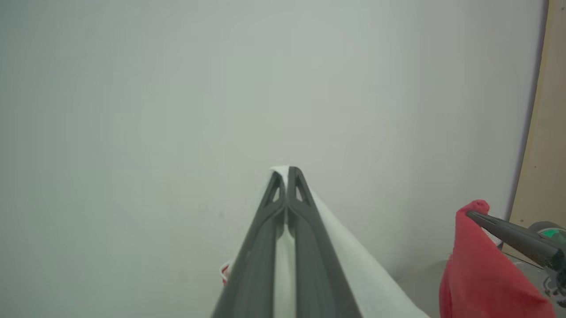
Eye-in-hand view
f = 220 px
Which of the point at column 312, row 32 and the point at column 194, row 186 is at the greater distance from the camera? point at column 312, row 32
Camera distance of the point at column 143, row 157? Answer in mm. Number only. 349
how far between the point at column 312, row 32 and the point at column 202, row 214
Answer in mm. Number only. 443
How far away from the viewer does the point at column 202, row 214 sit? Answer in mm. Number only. 401
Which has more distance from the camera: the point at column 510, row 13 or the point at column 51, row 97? point at column 510, row 13
